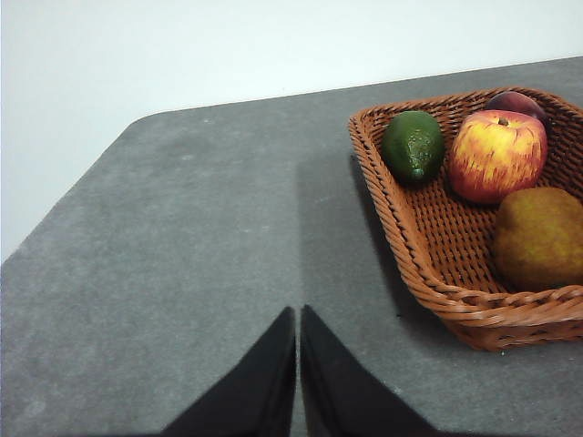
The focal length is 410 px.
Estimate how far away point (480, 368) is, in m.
0.23
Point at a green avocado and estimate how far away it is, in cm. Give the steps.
Location: (412, 147)
Opposite edges: (397, 114), (430, 179)
Span in the image = √((430 − 397)² + (179 − 114)²) = 73 px
Physical span ≈ 6.9 cm
Depth = focal length × physical span ÷ span in the image = 410 × 6.9 ÷ 73 = 38.8 cm
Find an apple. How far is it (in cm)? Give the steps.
Location: (496, 155)
Opposite edges: (490, 203), (502, 110)
Span in the image = √((502 − 490)² + (203 − 110)²) = 94 px
Physical span ≈ 7.4 cm
Depth = focal length × physical span ÷ span in the image = 410 × 7.4 ÷ 94 = 32.3 cm
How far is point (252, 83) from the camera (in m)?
0.68
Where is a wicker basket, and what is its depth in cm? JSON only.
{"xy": [410, 237], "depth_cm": 23.5}
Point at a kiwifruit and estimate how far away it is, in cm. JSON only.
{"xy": [539, 237], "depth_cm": 23.8}
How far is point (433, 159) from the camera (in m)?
0.36
